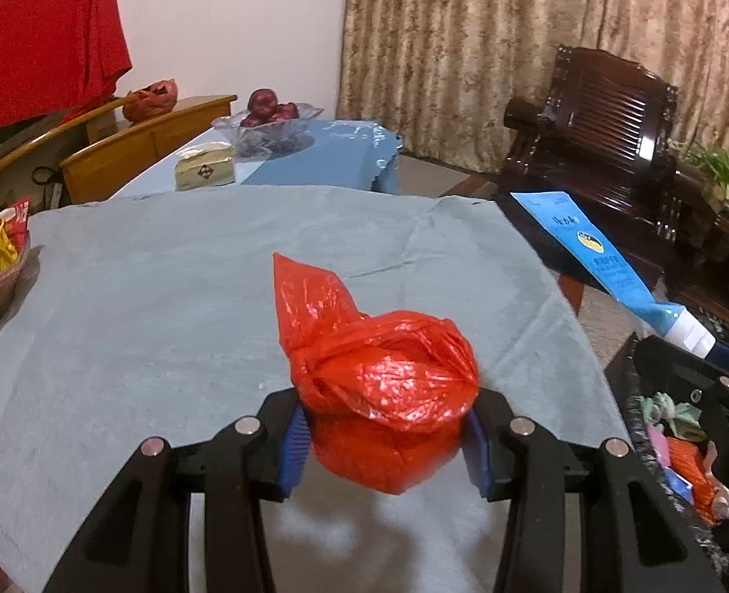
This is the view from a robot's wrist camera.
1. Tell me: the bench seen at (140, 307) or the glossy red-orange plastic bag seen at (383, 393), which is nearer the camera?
The glossy red-orange plastic bag is closer.
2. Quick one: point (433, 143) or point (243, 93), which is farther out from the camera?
Point (433, 143) is further away.
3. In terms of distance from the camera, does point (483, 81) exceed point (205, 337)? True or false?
True
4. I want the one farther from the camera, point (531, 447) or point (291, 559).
It would be point (291, 559).
